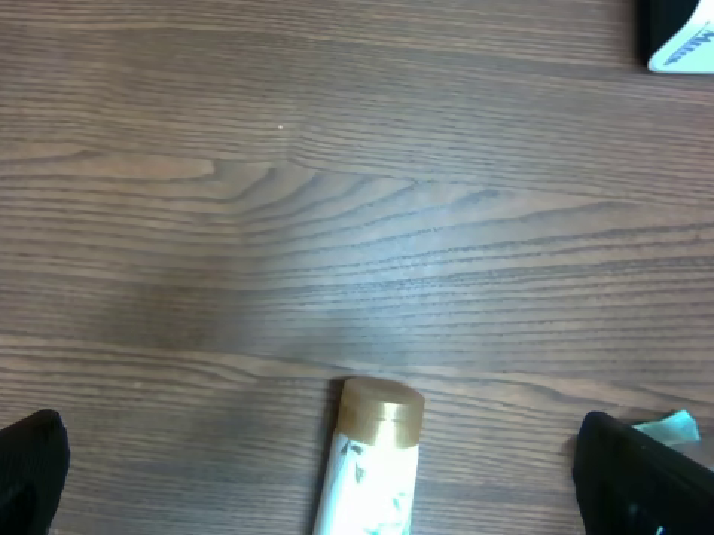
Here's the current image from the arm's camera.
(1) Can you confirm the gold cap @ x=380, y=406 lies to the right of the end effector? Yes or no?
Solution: Yes
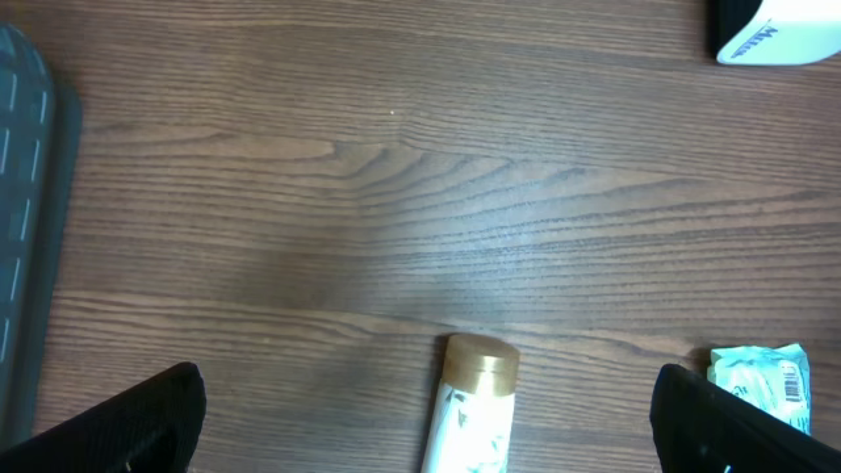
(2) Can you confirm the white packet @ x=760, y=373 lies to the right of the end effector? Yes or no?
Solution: Yes
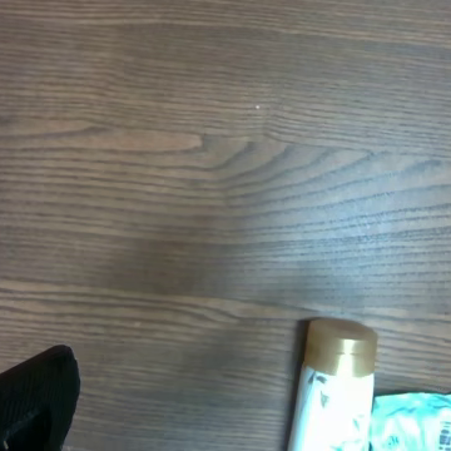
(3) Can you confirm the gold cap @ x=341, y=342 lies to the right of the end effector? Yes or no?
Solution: Yes
